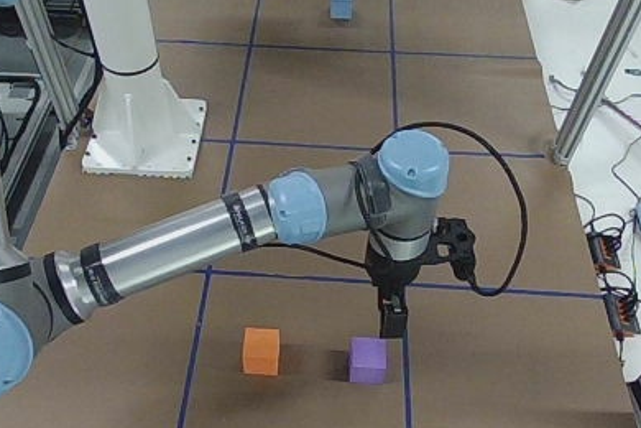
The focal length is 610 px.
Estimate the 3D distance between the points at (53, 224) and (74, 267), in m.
0.650
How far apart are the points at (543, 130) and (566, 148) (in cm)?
13.5
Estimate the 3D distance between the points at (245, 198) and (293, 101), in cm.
89.6
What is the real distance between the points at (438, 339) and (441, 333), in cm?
1.9
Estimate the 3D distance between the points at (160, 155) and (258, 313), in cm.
50.1
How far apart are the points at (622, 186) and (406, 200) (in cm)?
115.1
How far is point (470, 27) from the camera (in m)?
1.779
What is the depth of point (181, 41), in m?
1.719
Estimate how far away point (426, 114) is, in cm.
154.8
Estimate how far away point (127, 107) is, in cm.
133.1
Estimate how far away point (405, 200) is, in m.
0.649
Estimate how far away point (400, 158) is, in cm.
63.1
